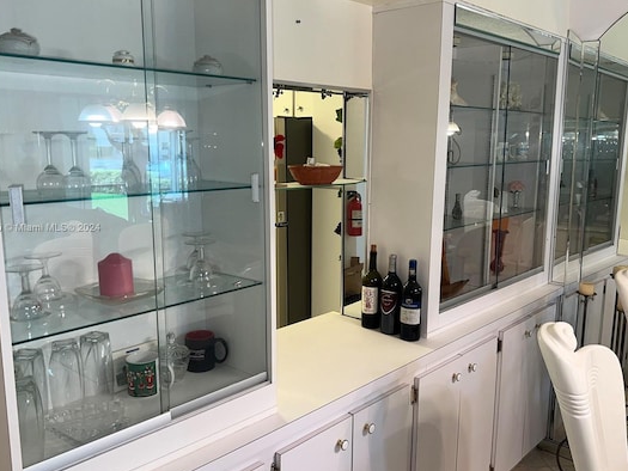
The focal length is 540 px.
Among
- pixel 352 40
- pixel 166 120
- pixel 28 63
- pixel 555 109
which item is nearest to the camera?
pixel 28 63

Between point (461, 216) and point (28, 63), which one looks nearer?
point (28, 63)

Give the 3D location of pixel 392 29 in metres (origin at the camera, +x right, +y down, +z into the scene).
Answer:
(0.32, -0.83, 2.16)

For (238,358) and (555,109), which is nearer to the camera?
(238,358)

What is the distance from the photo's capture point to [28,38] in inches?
48.6

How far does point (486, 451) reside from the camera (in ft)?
8.16

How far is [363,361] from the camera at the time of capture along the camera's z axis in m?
1.96

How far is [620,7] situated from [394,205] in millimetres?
1659

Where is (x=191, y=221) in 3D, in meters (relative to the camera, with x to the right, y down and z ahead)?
(-0.38, -0.04, 1.69)

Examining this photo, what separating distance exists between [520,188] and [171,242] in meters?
1.99

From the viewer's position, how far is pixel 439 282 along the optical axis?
7.30 feet

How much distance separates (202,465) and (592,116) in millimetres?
2800

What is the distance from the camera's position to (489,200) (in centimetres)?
270

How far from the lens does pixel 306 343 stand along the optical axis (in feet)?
7.04

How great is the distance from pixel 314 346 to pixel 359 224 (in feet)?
1.89

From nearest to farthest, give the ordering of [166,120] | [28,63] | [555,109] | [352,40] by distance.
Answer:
[28,63], [166,120], [352,40], [555,109]

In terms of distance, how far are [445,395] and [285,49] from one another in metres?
1.44

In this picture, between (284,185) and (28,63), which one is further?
(284,185)

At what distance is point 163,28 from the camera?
1550 mm

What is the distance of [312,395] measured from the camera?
1.72m

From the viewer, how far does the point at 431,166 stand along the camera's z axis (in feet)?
6.94

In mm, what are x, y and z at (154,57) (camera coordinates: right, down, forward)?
(-447, -500, 1538)

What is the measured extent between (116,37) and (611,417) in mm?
1722
